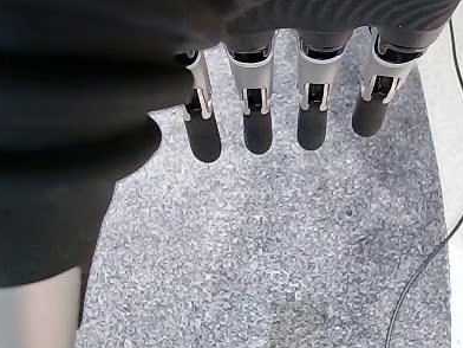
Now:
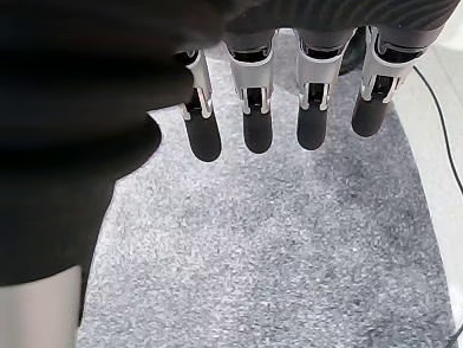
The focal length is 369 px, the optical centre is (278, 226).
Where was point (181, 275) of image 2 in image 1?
[172, 192]
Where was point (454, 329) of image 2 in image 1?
[445, 235]
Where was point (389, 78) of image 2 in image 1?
on the gripper
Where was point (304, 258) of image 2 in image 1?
[296, 172]
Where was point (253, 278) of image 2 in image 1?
[244, 193]
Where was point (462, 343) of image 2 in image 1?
[452, 248]
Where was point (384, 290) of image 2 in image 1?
[377, 200]
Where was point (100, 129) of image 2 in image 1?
on the gripper
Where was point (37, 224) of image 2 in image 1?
on the gripper
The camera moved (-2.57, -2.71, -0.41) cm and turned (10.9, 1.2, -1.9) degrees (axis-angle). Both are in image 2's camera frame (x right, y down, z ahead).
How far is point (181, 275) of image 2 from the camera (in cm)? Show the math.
Same point in image 1: (172, 192)
Lens distortion: small
Corrected for the turn = (172, 192) rotated by (-10.9, -1.2, 1.9) degrees = (164, 259)
Disparity in x = 164 − 181 = -17 px
Pixels from centre = 164 − 278 = -114 px
Depth = (focal length × move right − pixels from centre × move ahead) / disparity = (369 × (-2.57) − (-114) × (-0.41)) / (-17) = (-948.33 − 46.74) / (-17) = -995.07 / (-17) = 58.5 cm
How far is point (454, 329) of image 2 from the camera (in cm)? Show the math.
Same point in image 1: (445, 235)
Lens distortion: small
Corrected for the turn = (445, 235) rotated by (-10.9, -1.2, 1.9) degrees = (438, 312)
Disparity in y = 312 − 329 = -17 px
Pixels from centre = 312 − 226 = 86 px
Depth = (focal length × move down − pixels from centre × move ahead) / disparity = (369 × (-2.71) − 86 × (-0.41)) / (-17) = (-999.99 − (-35.26)) / (-17) = -964.73 / (-17) = 56.7 cm
